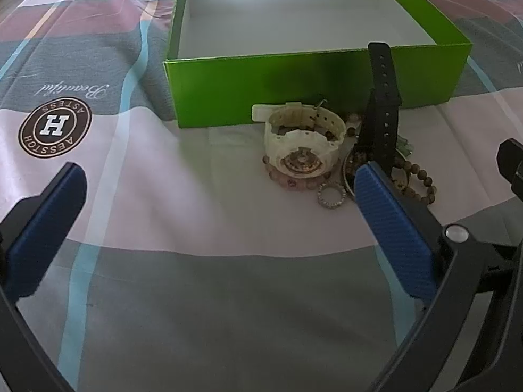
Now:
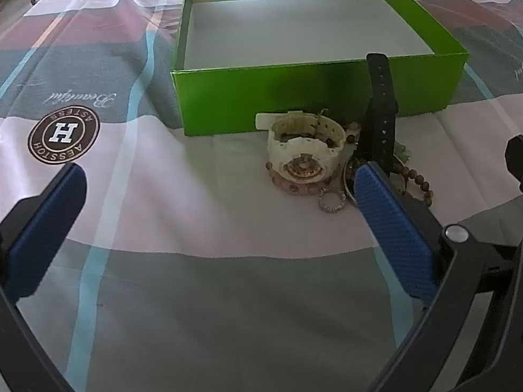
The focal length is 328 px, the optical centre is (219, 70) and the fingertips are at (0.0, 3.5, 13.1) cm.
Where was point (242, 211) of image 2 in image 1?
[238, 206]
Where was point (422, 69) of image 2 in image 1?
[425, 60]
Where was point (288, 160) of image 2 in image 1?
[285, 154]
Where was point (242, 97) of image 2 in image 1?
[238, 87]
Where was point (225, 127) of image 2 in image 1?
[220, 119]
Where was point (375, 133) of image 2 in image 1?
[376, 125]
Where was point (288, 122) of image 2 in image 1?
[286, 113]
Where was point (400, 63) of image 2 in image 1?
[402, 53]
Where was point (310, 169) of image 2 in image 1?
[309, 163]
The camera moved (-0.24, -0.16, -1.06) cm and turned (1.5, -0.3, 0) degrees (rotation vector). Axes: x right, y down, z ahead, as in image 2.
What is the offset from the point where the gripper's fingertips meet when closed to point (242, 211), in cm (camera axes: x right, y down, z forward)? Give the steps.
In image 1: (238, 206)
Lens distortion: small
Corrected for the turn = (238, 206) rotated by (-1.5, 0.3, 0) degrees = (240, 216)
Shift in y = 216 - 211 = 5 px, too small to triangulate
Depth by eye: about 22.8 cm
Right of the camera: about 1.7 cm
Down from the camera: about 10.4 cm
From the fingertips = (right, down, depth) - fingertips = (1.7, 10.4, 22.8) - (0.0, 3.5, 13.1) = (1.7, 6.9, 9.7) cm
Would the fingertips close on that exact spot? no
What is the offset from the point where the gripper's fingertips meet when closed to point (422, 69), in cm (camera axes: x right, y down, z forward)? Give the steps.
In image 1: (425, 60)
Lens distortion: too large to triangulate
Depth by eye: about 25.1 cm
Right of the camera: about 18.0 cm
Down from the camera: about -0.1 cm
From the fingertips = (right, down, depth) - fingertips = (18.0, -0.1, 25.1) - (0.0, 3.5, 13.1) = (18.0, -3.6, 12.0) cm
Would the fingertips close on that exact spot? no
